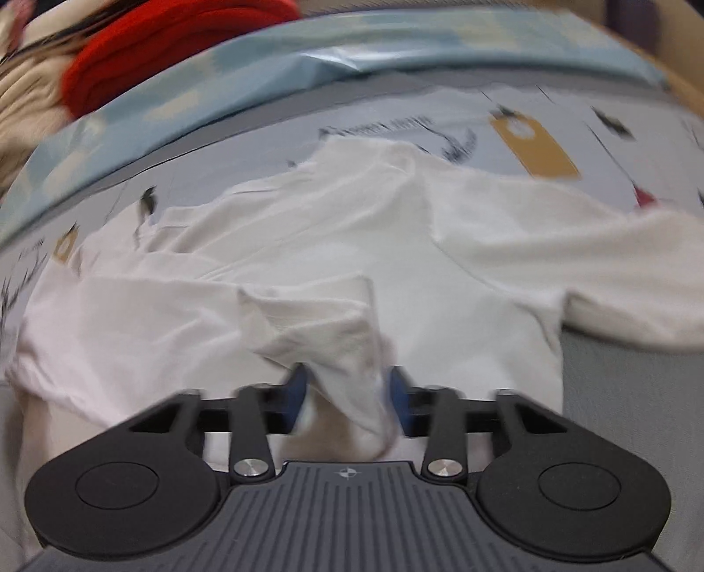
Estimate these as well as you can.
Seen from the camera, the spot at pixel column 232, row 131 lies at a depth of three hundred eighty-eight millimetres.
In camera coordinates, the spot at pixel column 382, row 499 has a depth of fifty millimetres.
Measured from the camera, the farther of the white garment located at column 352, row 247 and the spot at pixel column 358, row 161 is the spot at pixel column 358, row 161.
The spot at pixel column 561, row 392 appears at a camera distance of one hundred fifty-six millimetres.
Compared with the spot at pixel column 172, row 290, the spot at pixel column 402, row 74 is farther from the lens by one hundred ninety-six millimetres.
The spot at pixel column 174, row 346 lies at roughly one hundred seventy-nine millimetres from the camera.
